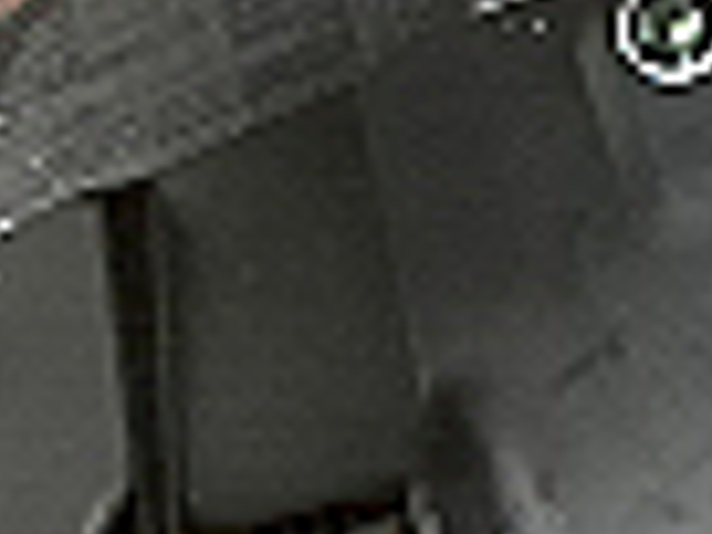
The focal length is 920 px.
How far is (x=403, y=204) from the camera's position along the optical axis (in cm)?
48.5

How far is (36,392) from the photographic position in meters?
0.594

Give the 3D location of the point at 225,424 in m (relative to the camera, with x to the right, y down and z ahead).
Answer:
(-0.075, 0.092, 0.556)

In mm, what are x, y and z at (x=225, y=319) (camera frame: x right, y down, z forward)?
(-78, 32, 574)

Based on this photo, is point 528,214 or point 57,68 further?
point 57,68

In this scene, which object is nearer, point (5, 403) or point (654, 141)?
point (654, 141)

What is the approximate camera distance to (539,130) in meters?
0.451

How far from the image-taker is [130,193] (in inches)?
24.51

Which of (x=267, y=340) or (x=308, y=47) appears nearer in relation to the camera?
(x=267, y=340)

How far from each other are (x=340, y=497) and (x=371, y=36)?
0.452 m

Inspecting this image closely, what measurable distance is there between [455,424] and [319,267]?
14.1cm

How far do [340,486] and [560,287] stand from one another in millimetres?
168

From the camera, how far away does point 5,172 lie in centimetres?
100.0

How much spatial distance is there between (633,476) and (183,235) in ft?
1.083

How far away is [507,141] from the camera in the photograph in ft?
1.507

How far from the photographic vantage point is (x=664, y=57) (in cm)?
41.8

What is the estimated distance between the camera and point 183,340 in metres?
0.588

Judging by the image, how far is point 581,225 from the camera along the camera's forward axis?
43.4 centimetres

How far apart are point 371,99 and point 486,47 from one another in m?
0.072

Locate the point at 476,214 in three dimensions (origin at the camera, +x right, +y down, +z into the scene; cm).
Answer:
(6.2, -2.7, 46.3)

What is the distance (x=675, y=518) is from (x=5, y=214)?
801 mm

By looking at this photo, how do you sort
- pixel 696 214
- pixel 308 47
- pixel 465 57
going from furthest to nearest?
pixel 308 47
pixel 465 57
pixel 696 214

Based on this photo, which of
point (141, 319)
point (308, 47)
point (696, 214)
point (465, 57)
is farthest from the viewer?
point (308, 47)
